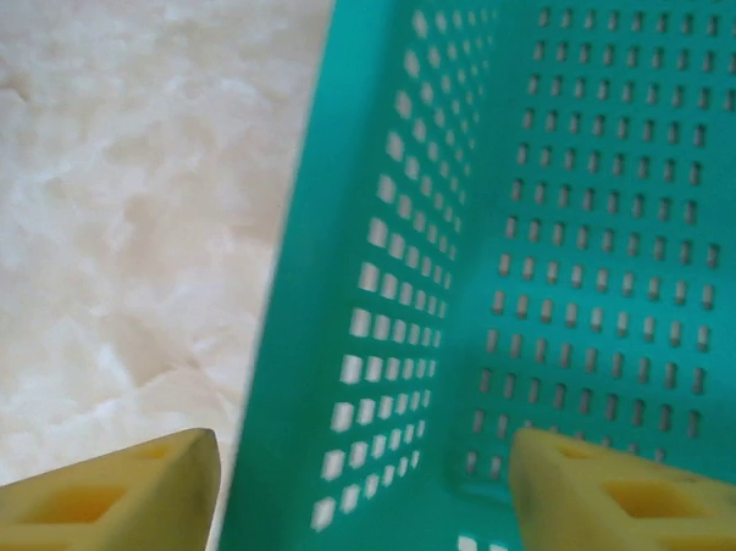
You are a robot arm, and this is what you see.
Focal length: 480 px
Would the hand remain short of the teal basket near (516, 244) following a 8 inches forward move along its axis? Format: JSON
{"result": false}
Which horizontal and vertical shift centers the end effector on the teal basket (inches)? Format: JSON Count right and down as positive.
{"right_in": 2.3, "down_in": -0.1}
